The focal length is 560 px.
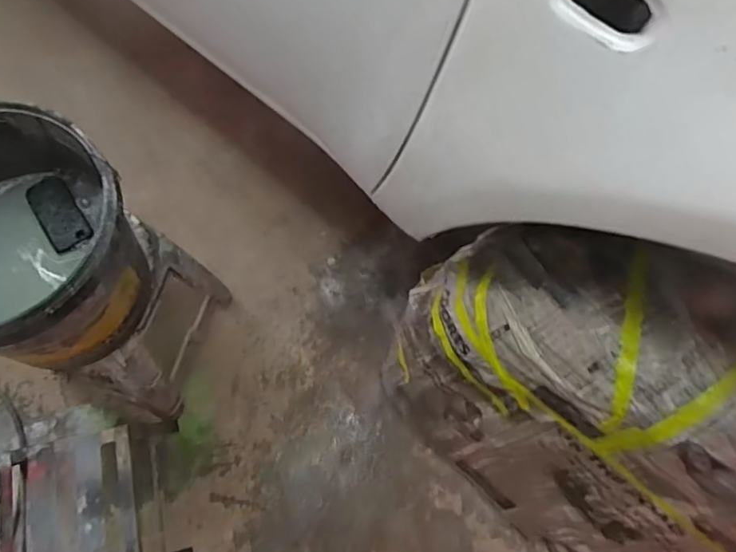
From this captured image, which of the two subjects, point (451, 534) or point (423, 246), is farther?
point (423, 246)

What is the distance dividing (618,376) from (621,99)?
364mm

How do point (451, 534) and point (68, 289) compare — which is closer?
point (68, 289)

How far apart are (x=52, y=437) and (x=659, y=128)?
1282mm

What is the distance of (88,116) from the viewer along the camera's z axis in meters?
1.489

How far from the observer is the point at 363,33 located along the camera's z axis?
632 millimetres

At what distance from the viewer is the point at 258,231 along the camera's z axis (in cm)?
143.6

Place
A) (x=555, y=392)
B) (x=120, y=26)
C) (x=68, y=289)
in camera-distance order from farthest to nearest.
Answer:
(x=120, y=26) > (x=555, y=392) > (x=68, y=289)

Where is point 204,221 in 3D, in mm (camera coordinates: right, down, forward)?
(-413, -138, 1369)

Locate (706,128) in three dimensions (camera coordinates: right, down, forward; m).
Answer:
(0.250, -0.111, 0.440)

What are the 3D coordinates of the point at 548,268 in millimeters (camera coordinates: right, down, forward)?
(240, -12, 788)

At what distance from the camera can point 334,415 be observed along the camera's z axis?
134.8 centimetres

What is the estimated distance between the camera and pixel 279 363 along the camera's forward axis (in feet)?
4.540

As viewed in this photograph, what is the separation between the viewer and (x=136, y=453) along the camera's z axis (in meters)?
1.111

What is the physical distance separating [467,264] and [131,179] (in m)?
0.883

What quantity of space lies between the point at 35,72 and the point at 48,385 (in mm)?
984

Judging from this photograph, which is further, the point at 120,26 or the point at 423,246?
the point at 120,26

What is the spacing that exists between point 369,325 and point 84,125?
3.148 ft

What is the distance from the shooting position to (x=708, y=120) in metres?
0.436

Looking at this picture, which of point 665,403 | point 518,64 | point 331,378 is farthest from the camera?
point 331,378

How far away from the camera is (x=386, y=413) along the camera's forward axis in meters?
1.351

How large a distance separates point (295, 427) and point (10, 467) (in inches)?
23.77

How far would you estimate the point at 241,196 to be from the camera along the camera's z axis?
1.455 metres
